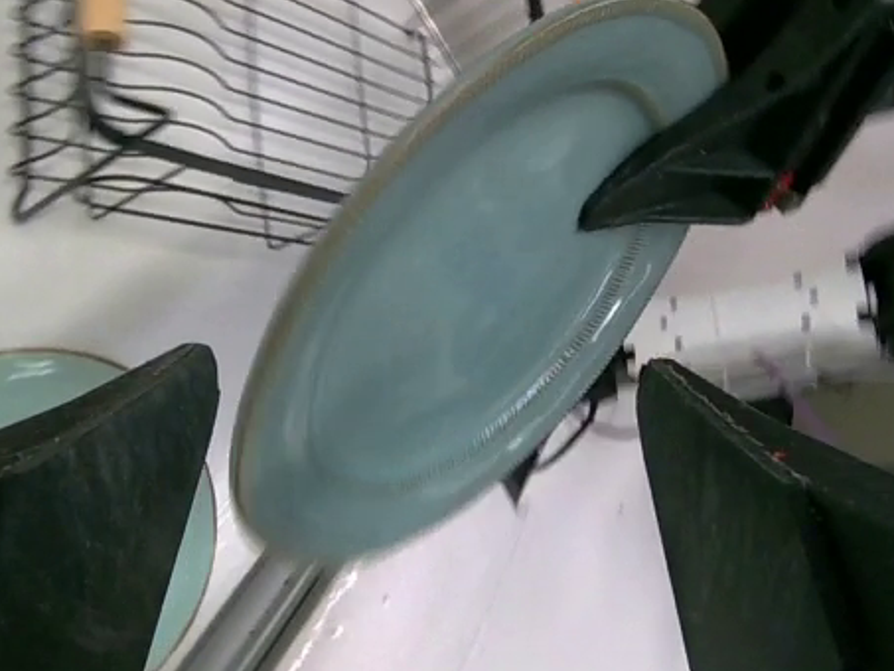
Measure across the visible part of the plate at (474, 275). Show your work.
Real span ≈ 20.8 cm
Opposite edges: (267, 547), (692, 7)
Apparent span = √((692 − 267)² + (547 − 7)²) = 687 px
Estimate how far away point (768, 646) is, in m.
0.086
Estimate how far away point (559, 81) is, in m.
0.225
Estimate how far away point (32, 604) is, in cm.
8.6
